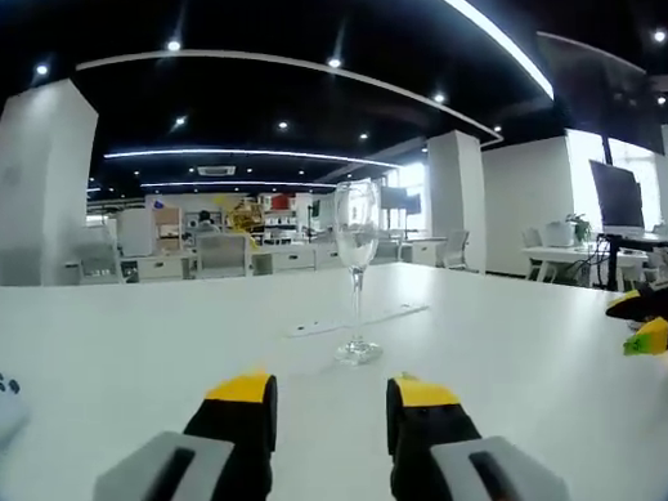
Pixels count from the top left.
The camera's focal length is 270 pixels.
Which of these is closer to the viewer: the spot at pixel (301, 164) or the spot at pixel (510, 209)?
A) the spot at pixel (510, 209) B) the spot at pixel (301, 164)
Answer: A)
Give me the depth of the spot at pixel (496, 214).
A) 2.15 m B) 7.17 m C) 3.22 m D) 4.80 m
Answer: D)
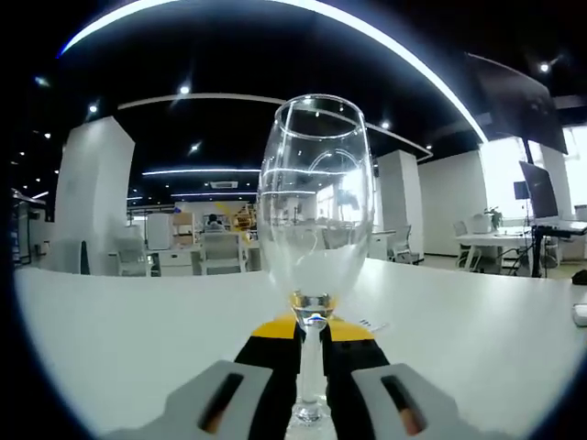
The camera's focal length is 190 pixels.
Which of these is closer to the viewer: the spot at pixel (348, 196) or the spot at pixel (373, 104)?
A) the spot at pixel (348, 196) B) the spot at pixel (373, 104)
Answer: A)
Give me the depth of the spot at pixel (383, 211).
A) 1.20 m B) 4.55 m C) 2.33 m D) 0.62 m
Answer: B)
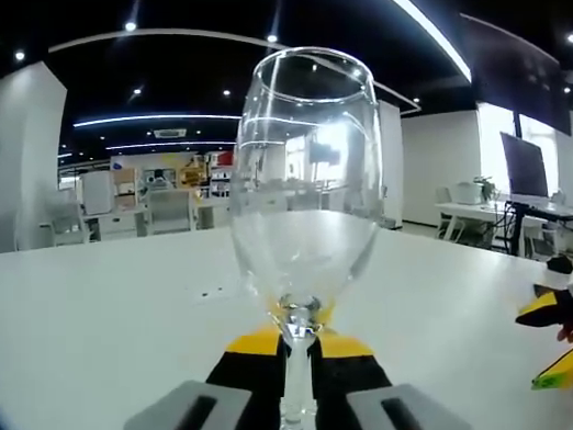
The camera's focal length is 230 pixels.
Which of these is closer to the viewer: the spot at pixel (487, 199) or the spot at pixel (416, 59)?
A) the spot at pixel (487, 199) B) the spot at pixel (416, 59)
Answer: A)
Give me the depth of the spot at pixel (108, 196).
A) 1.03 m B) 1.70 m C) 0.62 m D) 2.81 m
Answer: B)
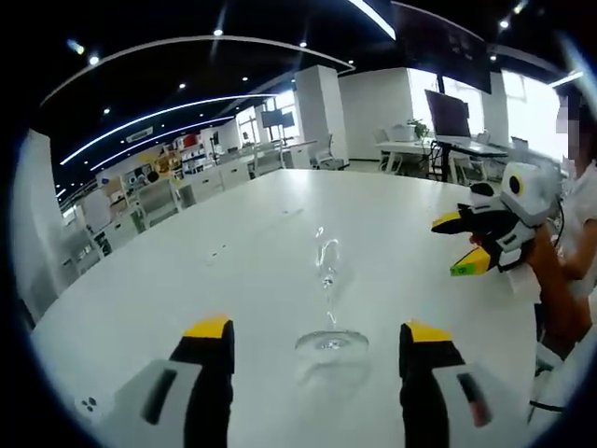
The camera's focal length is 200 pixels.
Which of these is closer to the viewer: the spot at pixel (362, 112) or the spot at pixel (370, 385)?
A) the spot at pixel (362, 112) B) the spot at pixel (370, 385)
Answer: B)
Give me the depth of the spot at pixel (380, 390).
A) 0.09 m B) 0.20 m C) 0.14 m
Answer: C)
